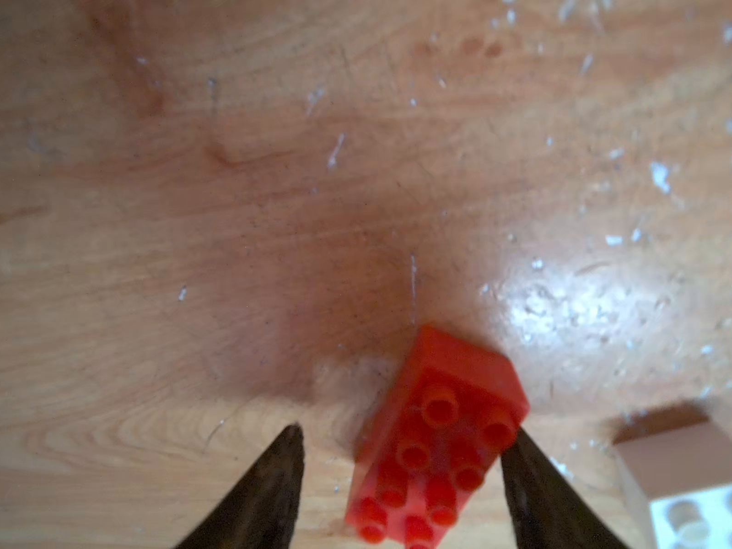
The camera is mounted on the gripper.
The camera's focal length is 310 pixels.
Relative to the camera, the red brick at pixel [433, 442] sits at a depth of 86 millimetres.
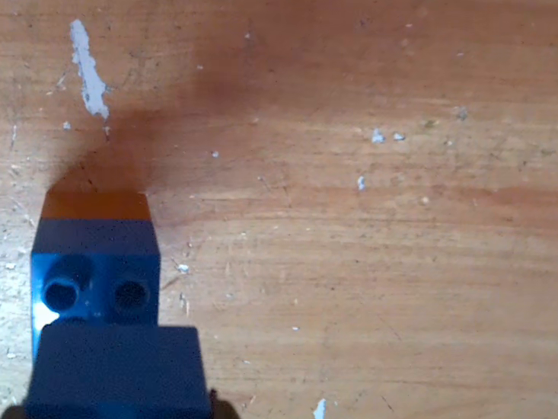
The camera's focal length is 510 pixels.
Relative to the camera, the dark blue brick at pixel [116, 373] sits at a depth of 88 millimetres.
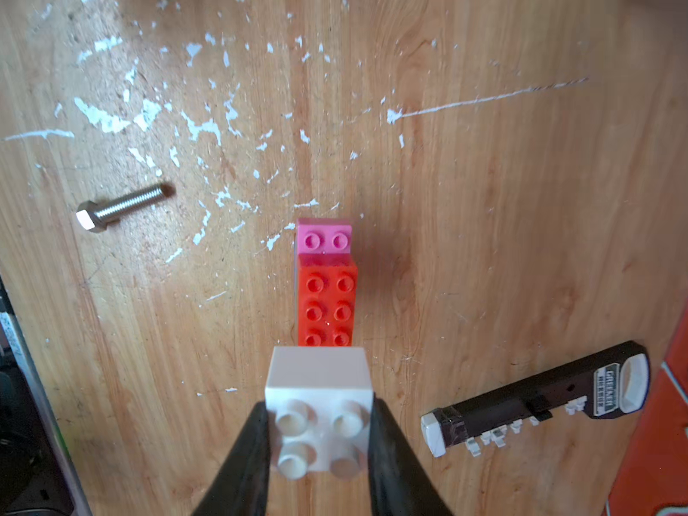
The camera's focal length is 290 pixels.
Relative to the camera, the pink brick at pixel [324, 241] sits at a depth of 170 millimetres.
